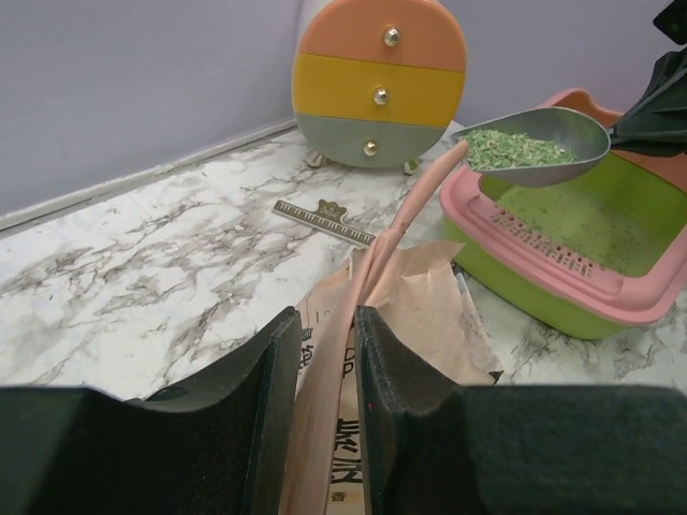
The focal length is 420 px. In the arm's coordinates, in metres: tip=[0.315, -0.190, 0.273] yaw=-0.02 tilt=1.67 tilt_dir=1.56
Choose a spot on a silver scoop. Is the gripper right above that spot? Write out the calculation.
Silver scoop: pixel (575, 133)
Going straight down, the gripper lands at: (327, 315)
Offset right in the image ≈ 0.227 m
Offset up in the image ≈ 0.261 m
Image right, in the arm's axes = (cos(yaw), sin(yaw)) = (cos(-0.02), sin(-0.02)) = (1.000, -0.020)
Image up, in the arm's axes = (-sin(yaw), cos(yaw)) = (0.020, 1.000)
Move = offset right × image right + offset up × image up = 0.227 × (1.000, -0.020) + 0.261 × (0.020, 1.000) = (0.232, 0.256) m
Goal = tip + move = (0.315, -0.190) + (0.232, 0.256) = (0.547, 0.066) m
Distance to move = √(0.232² + 0.256²) = 0.345 m
Lined up (within 0.02 m)? 0.345 ≥ 0.02, so no
